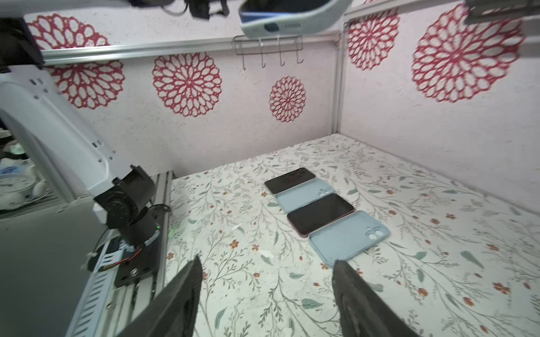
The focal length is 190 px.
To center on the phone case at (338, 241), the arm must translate right.
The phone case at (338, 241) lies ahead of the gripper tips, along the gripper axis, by 20.6 centimetres.
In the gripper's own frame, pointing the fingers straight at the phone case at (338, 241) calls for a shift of 13.6 centimetres to the right and 20.2 centimetres down.
